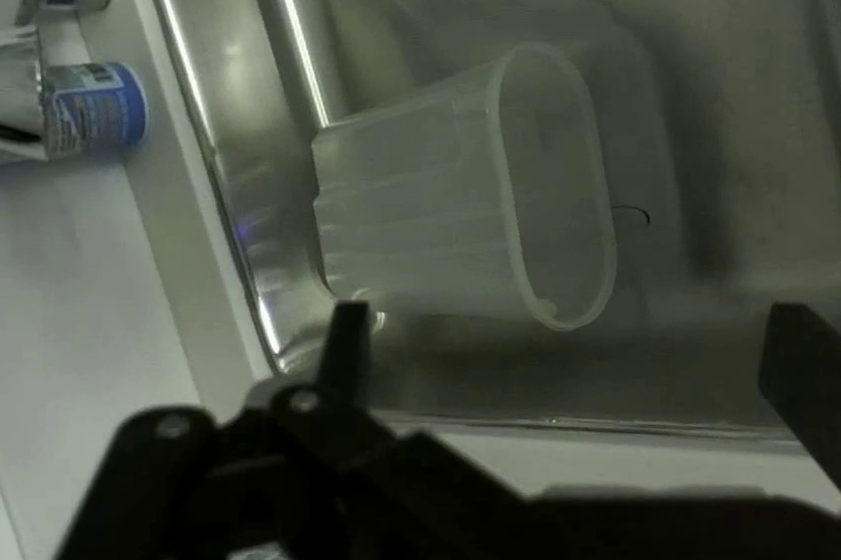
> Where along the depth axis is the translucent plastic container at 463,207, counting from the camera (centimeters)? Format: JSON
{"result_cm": 44.8}
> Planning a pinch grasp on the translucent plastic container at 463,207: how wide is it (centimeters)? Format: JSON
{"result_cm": 14.9}
